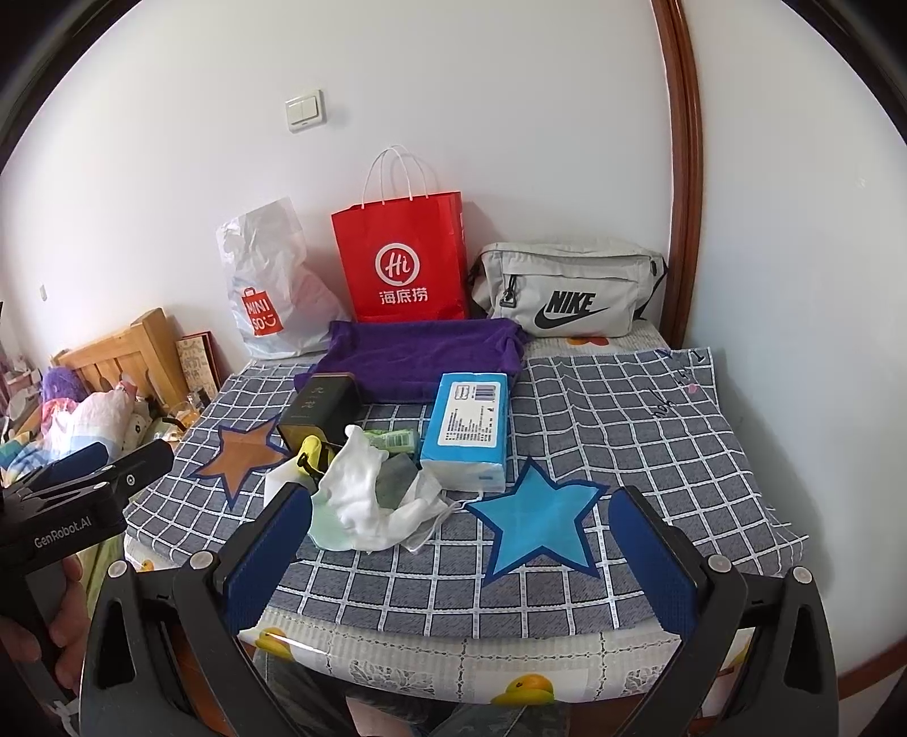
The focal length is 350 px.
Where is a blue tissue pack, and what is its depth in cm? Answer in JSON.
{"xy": [464, 446], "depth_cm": 37.7}
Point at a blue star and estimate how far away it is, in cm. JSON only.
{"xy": [539, 518], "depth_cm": 34.7}
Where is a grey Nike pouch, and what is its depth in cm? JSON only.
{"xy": [549, 287], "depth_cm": 61.4}
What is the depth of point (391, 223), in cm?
58.0
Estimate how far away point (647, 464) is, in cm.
39.0
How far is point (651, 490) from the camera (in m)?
0.359
